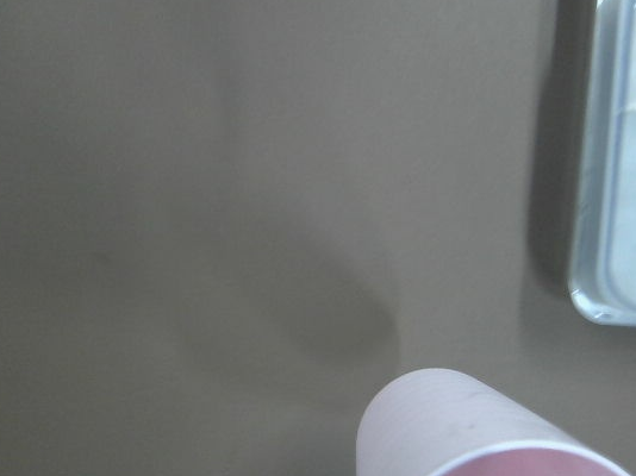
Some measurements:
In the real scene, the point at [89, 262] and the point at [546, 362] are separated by 218 mm, point to point.
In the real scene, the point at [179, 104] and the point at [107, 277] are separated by 83 mm, point to point.
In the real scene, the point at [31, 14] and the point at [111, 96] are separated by 48 mm, point to point.
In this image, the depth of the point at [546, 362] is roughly 266 mm.
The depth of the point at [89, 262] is 246 mm.
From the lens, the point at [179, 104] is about 247 mm away.
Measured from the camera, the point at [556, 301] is 266 mm away.
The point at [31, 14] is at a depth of 241 mm.
